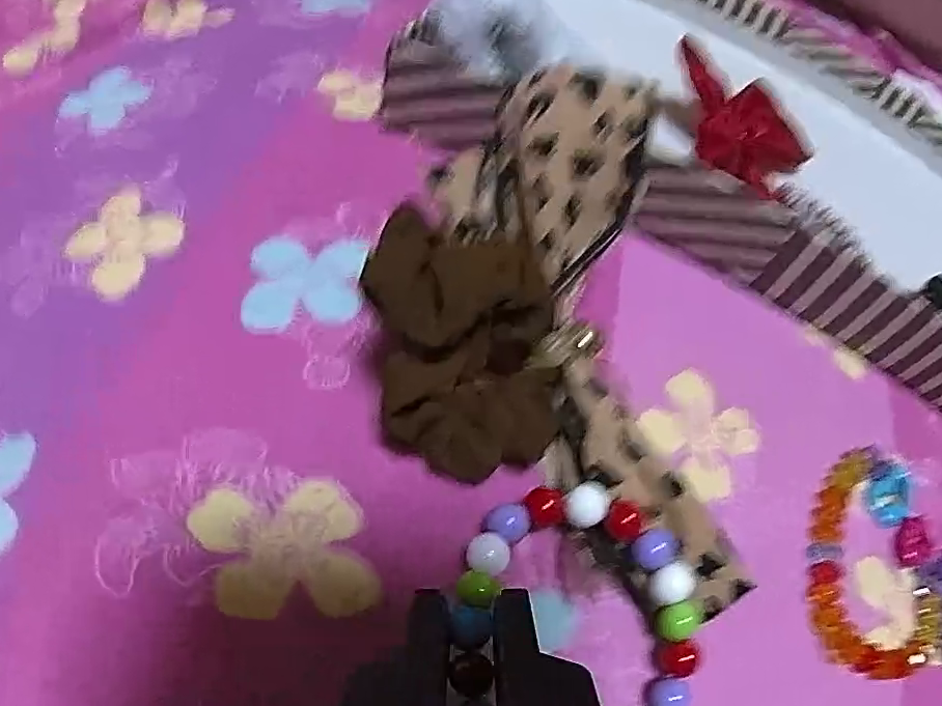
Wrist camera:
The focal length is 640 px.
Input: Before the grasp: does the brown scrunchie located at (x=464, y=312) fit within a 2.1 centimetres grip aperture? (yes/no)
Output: no
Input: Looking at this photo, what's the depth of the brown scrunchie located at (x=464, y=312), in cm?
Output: Looks like 12.9 centimetres.
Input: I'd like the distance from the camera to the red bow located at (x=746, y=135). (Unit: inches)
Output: Maybe 9.1 inches.
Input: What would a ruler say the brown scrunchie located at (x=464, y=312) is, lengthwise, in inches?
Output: Roughly 2.2 inches.
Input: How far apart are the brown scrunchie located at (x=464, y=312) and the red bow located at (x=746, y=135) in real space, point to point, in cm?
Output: ~18.7 centimetres
